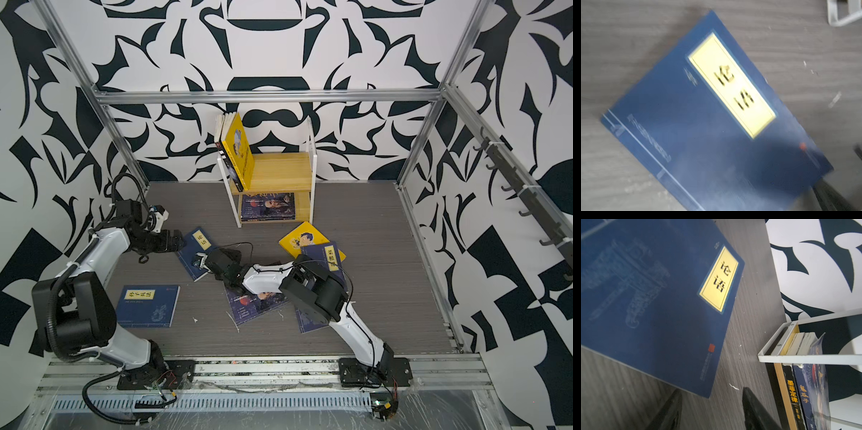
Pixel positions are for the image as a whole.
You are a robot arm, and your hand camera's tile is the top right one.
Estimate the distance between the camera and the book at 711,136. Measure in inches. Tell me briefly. 7.2 inches from the camera.
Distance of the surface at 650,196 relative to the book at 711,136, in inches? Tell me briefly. Straight line: 3.0 inches.
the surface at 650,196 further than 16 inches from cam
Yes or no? No
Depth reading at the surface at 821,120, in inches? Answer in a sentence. The depth is 9.8 inches.
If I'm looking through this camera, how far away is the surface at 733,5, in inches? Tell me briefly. Somewhere near 8.4 inches.
